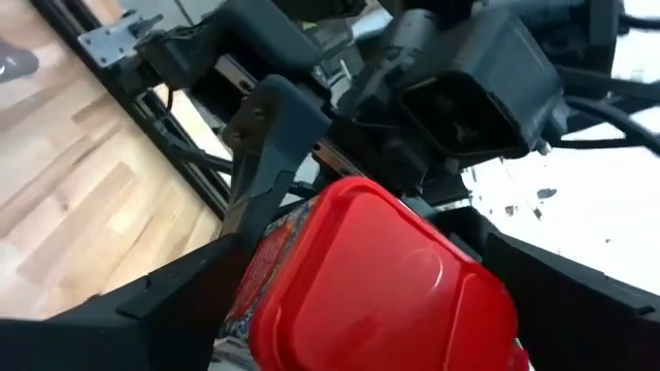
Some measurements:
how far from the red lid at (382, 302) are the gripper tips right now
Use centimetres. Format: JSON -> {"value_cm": 3.8}
